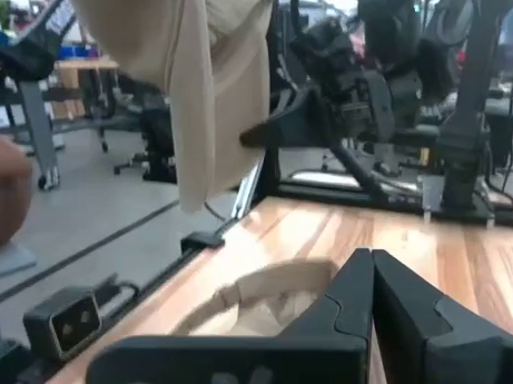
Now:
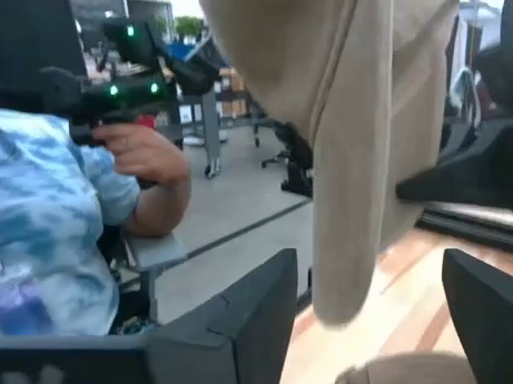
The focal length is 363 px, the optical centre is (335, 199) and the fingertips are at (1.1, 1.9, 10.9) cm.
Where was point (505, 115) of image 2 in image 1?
[314, 83]
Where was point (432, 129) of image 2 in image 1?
[265, 92]
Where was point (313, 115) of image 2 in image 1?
[165, 72]
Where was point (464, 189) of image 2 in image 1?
[290, 135]
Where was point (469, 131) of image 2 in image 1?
[291, 95]
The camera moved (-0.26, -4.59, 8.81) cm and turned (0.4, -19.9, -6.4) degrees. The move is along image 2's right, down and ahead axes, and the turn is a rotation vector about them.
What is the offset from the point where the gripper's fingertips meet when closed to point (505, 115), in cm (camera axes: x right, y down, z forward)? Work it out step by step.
In image 1: (314, 83)
Lens distortion: small
With the camera's turn undone = (314, 83) rotated by (-0.4, 19.9, 6.4) degrees = (457, 86)
Disparity in x = 457 − 505 = -48 px
Pixels from centre = 457 − 335 = 122 px
Depth = (focal length × move right − pixels from centre × move ahead) / disparity = (363 × (-0.26) − 122 × 8.81) / (-48) = (-94.38 − 1074.82) / (-48) = -1169.2 / (-48) = 24.4 cm
Right of the camera = (x − centre x) × depth / focal length = (505 − 335) × 24.4 / 363 = 11.4 cm
Down from the camera = (y − centre y) × depth / focal length = (115 − 199) × 24.4 / 363 = -5.6 cm
Offset = (right, down, depth) − fingertips = (11.4, -5.6, 24.4) − (1.1, 1.9, 10.9) = (10.3, -7.5, 13.5) cm
Would closing now pinch that exact spot? no
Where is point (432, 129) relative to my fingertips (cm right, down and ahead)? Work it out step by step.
In image 1: (265, 92)
Lens distortion: small
With the camera's turn undone = (265, 92) rotated by (-0.4, 19.9, 6.4) degrees = (404, 95)
Disparity in y = 95 − 129 = -34 px
Pixels from centre = 95 − 199 = -104 px
Depth = (focal length × move down − pixels from centre × move ahead) / disparity = (363 × (-4.59) − (-104) × 8.81) / (-34) = (-1666.17 − (-916.24)) / (-34) = -749.93 / (-34) = 22.1 cm
Right of the camera = (x − centre x) × depth / focal length = (432 − 335) × 22.1 / 363 = 5.9 cm
Down from the camera = (y − centre y) × depth / focal length = (129 − 199) × 22.1 / 363 = -4.3 cm
Offset = (right, down, depth) − fingertips = (5.9, -4.3, 22.1) − (1.1, 1.9, 10.9) = (4.8, -6.2, 11.2) cm
Would closing now pinch that exact spot? no
